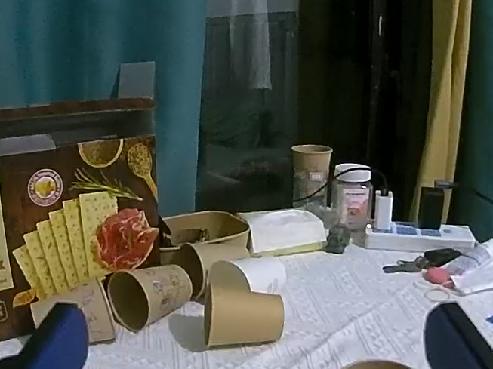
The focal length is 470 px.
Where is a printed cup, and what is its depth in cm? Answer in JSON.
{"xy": [244, 317], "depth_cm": 47.8}
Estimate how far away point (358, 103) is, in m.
1.35
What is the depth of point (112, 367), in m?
0.44
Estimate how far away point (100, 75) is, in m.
0.61
